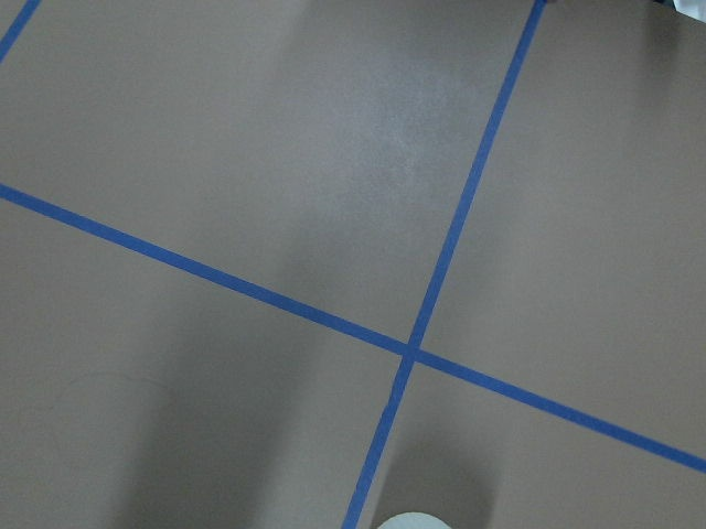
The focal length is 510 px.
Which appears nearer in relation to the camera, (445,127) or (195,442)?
(195,442)

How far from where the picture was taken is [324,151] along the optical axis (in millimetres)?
418

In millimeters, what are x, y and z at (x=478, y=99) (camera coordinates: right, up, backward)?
(107, 141, -441)

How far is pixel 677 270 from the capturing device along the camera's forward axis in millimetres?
429

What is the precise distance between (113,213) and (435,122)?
0.884 ft

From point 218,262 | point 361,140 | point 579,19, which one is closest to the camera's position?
point 218,262

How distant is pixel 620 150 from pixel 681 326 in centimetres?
15.8

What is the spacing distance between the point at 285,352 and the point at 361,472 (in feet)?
0.34

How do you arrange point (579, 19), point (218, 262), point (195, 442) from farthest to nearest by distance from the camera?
point (579, 19)
point (218, 262)
point (195, 442)

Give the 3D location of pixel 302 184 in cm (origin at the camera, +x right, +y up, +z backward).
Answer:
(-4.1, 6.3, -41.0)

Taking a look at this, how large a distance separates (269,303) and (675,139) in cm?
38.4

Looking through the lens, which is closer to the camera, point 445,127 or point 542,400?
point 542,400

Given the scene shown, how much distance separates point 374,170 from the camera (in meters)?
0.42

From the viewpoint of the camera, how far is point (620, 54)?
1.528ft

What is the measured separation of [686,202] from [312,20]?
0.36 metres

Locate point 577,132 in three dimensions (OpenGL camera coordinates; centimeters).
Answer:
(19.5, 11.4, -44.5)

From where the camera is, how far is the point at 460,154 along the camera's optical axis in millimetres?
429

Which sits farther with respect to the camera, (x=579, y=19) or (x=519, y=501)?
(x=579, y=19)

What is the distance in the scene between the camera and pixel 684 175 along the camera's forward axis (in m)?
0.45

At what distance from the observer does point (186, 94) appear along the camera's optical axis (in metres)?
0.42

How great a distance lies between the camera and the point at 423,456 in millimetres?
378

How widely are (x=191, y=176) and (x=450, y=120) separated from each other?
0.721 feet

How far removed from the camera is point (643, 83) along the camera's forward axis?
462 mm
